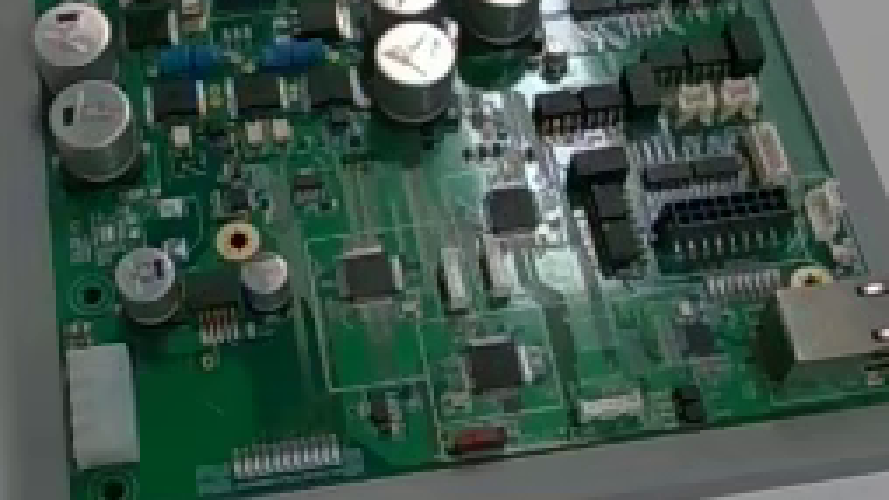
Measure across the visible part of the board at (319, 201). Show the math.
Real span ≈ 17.3 cm
Edges: (49, 233), (821, 144)
Span in pixels = √((821 − 49)² + (233 − 144)²) = 777 px
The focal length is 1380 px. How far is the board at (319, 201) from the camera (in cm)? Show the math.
Depth = focal length × real span ÷ span in pixels = 1380 × 17.3 ÷ 777 = 30.7 cm
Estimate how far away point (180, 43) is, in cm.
32.8
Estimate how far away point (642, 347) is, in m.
0.29
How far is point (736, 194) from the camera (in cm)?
29.4
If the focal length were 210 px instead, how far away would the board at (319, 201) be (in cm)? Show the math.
Depth = focal length × real span ÷ span in pixels = 210 × 17.3 ÷ 777 = 4.7 cm
